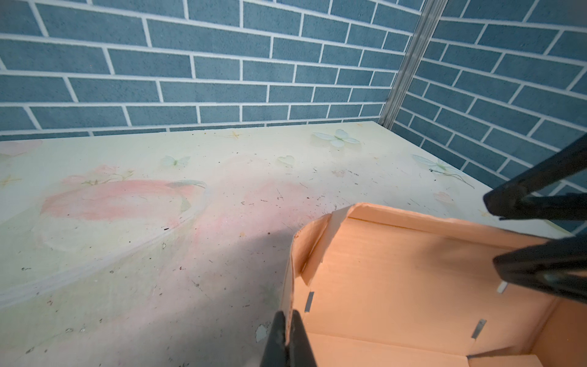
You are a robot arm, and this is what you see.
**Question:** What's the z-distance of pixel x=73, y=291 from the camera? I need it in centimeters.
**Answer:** Approx. 18.2 cm

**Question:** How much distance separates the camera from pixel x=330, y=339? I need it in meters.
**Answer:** Approx. 0.173 m

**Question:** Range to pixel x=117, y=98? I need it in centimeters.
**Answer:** Approx. 36.6 cm

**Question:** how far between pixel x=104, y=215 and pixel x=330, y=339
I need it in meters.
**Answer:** Approx. 0.283 m

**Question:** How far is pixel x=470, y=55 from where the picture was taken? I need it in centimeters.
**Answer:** Approx. 48.8 cm

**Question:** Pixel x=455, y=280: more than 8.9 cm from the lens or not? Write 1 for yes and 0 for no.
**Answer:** 1

